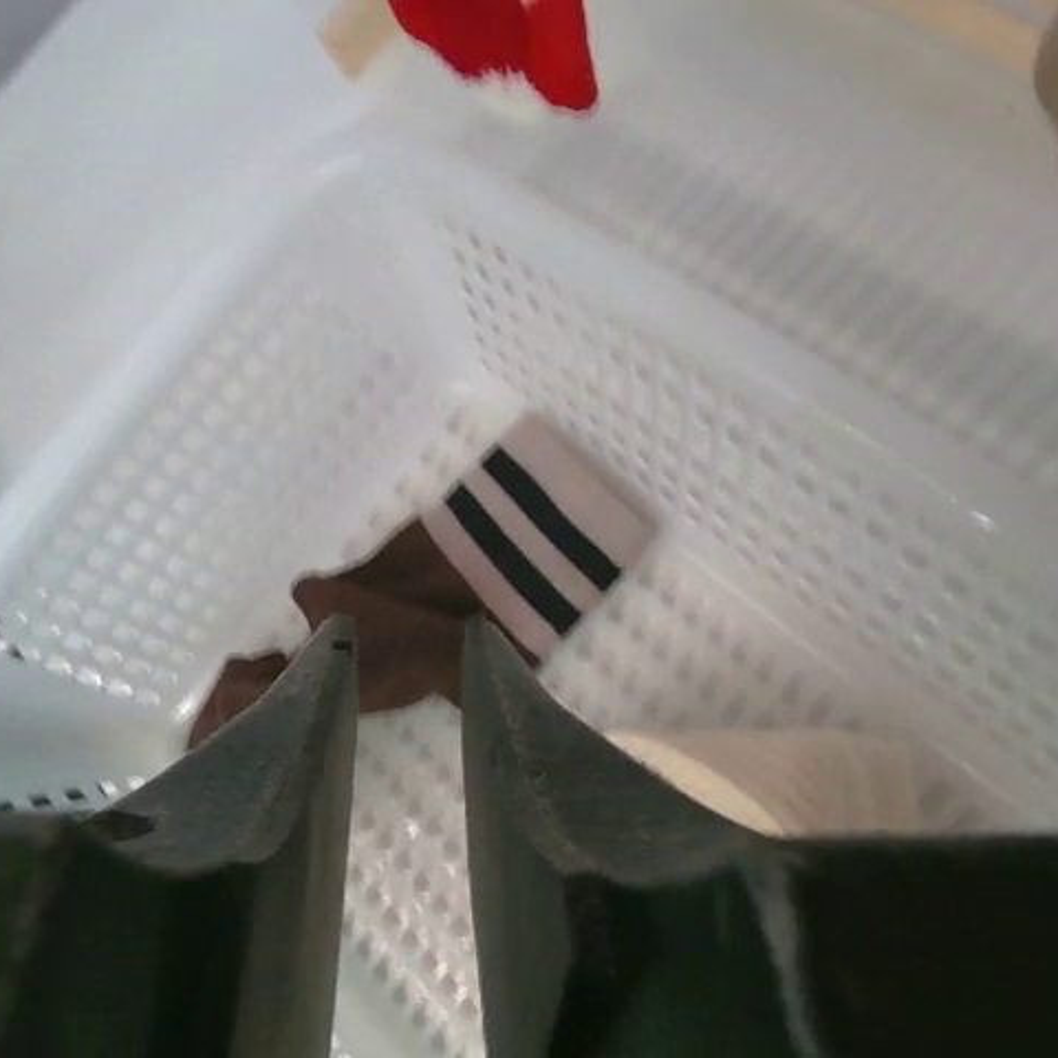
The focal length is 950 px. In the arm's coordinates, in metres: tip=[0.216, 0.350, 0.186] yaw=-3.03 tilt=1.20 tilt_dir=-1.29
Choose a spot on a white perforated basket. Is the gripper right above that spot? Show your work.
White perforated basket: at (208, 441)
Spot straight below the gripper: (633, 720)
Gap right in the picture ~ -0.126 m
Gap up in the picture ~ 0.092 m
Picture right, in the arm's axes = (cos(yaw), sin(yaw)) = (cos(-3.03), sin(-3.03)) = (-0.994, -0.111)
Picture up, in the arm's axes = (-sin(yaw), cos(yaw)) = (0.111, -0.994)
Move = gap right * picture right + gap up * picture up = -0.126 * (-0.994, -0.111) + 0.092 * (0.111, -0.994) = (0.135, -0.077) m
Target = tip + move = (0.216, 0.350) + (0.135, -0.077) = (0.351, 0.273) m
Length of the move = sqrt(0.135**2 + (-0.077)**2) = 0.155 m
Lined up (within 0.02 m)? 0.155 >= 0.02, so no
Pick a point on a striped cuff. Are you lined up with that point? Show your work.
Striped cuff: at (538, 527)
Spot straight below the gripper: (633, 720)
Gap right in the picture ~ -0.028 m
Gap up in the picture ~ 0.067 m
Picture right, in the arm's axes = (cos(yaw), sin(yaw)) = (cos(-3.03), sin(-3.03)) = (-0.994, -0.111)
Picture up, in the arm's axes = (-sin(yaw), cos(yaw)) = (0.111, -0.994)
Move = gap right * picture right + gap up * picture up = -0.028 * (-0.994, -0.111) + 0.067 * (0.111, -0.994) = (0.035, -0.063) m
Target = tip + move = (0.216, 0.350) + (0.035, -0.063) = (0.251, 0.287) m
Length of the move = sqrt(0.035**2 + (-0.063)**2) = 0.072 m
Lined up (within 0.02 m)? 0.072 >= 0.02, so no
